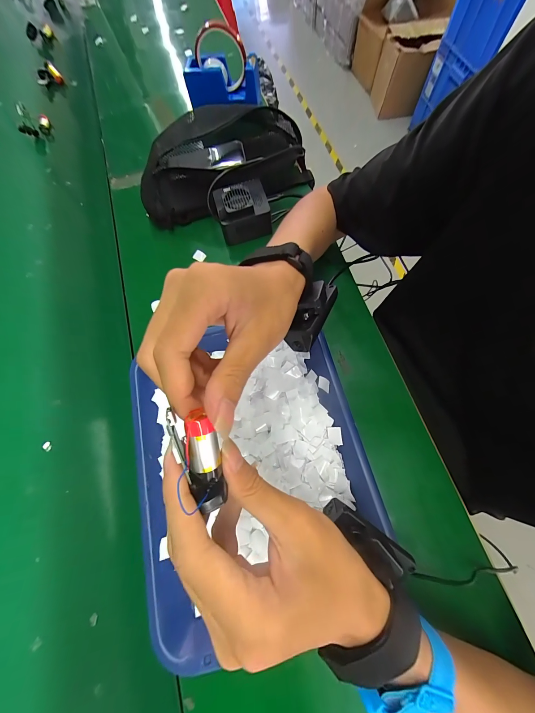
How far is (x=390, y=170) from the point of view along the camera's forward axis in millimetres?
256

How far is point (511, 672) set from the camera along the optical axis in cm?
20.3

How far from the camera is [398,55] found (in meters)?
1.43

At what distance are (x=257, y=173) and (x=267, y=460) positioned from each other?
0.42 meters

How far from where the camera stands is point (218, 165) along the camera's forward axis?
0.43m

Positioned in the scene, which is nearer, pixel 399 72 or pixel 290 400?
pixel 290 400

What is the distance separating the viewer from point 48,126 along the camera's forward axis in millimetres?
558

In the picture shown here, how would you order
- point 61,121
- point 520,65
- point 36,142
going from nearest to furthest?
point 520,65, point 36,142, point 61,121

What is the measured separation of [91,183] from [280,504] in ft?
2.12

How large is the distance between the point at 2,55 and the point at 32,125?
59.6 cm

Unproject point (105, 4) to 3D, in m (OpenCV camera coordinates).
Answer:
(-0.462, -1.005, 0.750)

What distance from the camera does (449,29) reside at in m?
1.18

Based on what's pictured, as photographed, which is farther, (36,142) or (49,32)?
(49,32)

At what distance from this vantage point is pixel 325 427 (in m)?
0.31

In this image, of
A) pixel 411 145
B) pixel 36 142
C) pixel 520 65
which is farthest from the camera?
pixel 36 142

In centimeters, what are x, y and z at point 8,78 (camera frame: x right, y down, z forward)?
(-81.4, -87.4, 82.7)

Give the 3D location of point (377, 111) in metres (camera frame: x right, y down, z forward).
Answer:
(0.676, -1.500, 1.611)

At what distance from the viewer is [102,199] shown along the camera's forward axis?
0.49m

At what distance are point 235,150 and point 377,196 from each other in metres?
0.30

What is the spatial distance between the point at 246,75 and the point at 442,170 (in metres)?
0.48

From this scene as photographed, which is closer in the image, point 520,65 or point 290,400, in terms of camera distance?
point 520,65

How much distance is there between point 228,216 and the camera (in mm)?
385

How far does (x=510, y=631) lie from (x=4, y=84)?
1.64m
